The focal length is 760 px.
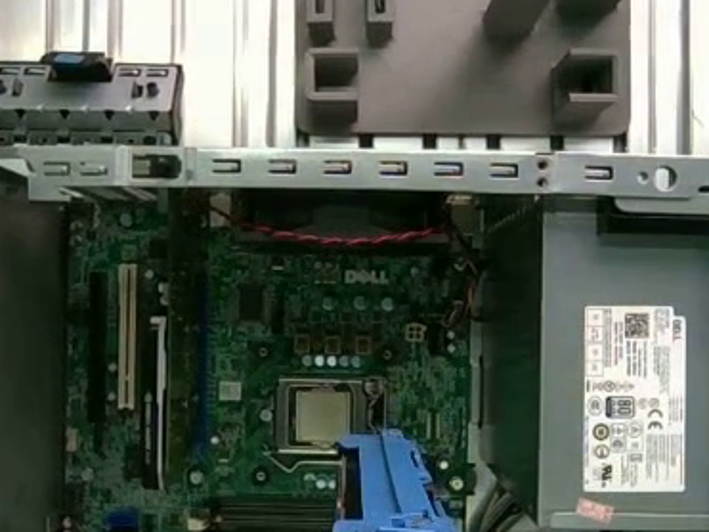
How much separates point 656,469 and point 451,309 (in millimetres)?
169

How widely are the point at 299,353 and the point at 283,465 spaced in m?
0.07

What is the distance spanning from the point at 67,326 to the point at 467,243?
0.802 feet

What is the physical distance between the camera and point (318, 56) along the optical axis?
1.424ft

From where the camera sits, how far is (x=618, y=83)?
0.44 meters

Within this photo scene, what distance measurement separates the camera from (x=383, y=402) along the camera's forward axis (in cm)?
44.7

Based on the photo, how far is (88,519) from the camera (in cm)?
44.3

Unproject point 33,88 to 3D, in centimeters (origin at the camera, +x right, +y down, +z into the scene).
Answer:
(-14.5, -8.0, 34.5)

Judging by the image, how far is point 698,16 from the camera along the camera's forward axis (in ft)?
1.58

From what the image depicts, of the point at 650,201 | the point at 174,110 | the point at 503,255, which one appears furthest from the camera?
the point at 503,255

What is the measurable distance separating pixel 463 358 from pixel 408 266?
0.211 feet

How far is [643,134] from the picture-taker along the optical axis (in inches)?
18.80

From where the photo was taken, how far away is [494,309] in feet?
1.43

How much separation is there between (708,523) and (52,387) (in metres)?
0.35

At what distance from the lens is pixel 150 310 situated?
444 millimetres

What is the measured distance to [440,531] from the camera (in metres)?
0.14

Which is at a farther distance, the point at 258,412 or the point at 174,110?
the point at 258,412

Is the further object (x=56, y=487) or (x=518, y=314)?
(x=56, y=487)

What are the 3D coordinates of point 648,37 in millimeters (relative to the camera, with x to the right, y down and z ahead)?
(185, -143, 481)

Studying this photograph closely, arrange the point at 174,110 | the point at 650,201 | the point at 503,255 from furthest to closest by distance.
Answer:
the point at 503,255 → the point at 174,110 → the point at 650,201

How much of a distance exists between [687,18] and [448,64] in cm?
15.5

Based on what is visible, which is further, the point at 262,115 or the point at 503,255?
the point at 262,115

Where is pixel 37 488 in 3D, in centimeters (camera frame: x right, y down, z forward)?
(-17.7, 12.4, 41.2)
